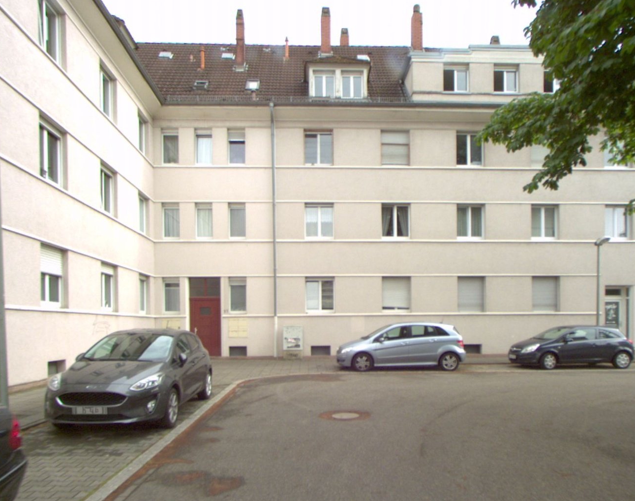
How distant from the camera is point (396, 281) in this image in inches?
723

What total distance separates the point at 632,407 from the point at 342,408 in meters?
5.52

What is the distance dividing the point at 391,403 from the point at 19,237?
8.57 metres

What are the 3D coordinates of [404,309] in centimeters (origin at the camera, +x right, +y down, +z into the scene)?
(357, 245, 1818)

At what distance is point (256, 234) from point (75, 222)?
736 cm

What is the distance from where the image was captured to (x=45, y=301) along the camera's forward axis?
1089cm

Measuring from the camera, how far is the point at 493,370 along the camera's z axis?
48.0 feet

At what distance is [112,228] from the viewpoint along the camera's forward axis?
14.5 m

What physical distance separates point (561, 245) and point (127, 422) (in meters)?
18.2

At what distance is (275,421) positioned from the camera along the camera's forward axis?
7.23 m

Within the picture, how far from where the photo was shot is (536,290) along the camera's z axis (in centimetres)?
1841

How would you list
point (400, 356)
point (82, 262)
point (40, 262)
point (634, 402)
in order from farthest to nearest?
point (400, 356)
point (82, 262)
point (40, 262)
point (634, 402)

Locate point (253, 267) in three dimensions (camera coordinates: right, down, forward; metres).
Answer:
(-2.57, 0.75, 18.22)

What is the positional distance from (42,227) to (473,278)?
591 inches

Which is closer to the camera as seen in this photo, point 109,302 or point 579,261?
point 109,302

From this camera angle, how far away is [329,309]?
57.3 feet

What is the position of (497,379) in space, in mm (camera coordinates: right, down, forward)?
(5093, 3656, 12116)

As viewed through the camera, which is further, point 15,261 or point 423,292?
point 423,292

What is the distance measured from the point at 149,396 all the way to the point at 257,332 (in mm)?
11781

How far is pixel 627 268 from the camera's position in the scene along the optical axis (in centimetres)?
1842

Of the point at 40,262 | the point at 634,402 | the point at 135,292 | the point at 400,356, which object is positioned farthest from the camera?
the point at 135,292

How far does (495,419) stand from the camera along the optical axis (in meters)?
7.04

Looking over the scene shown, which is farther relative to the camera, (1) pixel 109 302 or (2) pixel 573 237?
(2) pixel 573 237
